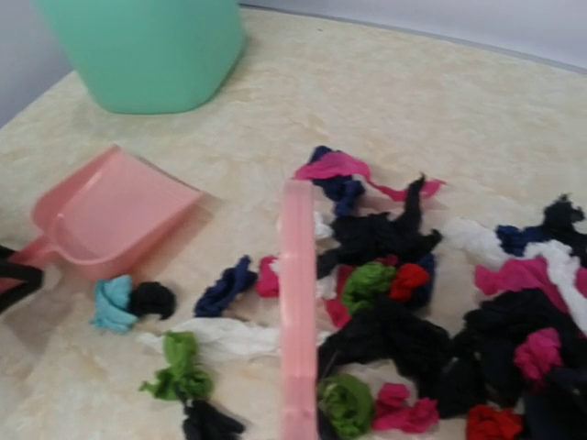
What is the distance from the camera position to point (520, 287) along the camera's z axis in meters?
0.285

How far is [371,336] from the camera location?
0.296 metres

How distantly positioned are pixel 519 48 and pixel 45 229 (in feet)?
1.876

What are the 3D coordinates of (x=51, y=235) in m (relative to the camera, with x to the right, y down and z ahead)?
(-0.223, 0.014, 0.412)

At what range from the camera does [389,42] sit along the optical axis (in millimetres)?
555

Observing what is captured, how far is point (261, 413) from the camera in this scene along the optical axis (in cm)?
30.0

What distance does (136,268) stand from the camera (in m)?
0.401

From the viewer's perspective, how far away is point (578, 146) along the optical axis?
0.395 m

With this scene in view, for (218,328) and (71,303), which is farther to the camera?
(71,303)

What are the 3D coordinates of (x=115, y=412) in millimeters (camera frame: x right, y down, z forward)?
(-128, 142, 317)

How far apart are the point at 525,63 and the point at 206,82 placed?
0.367m

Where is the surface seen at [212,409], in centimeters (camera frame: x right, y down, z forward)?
(-5.1, 12.7, 29.9)

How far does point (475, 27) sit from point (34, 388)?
61.5 centimetres

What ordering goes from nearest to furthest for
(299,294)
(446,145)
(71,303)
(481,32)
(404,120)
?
(299,294) → (71,303) → (446,145) → (404,120) → (481,32)

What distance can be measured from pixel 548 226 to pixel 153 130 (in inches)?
16.60

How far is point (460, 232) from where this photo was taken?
1.184 ft

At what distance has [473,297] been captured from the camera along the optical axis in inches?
12.77

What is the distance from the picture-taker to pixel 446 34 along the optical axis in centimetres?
56.9

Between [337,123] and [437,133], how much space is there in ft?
0.334

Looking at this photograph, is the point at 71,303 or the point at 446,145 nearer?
the point at 71,303

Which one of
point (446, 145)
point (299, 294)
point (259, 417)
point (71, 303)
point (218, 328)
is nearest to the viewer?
point (299, 294)

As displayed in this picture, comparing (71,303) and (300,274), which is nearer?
(300,274)

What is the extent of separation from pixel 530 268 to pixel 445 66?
299 mm
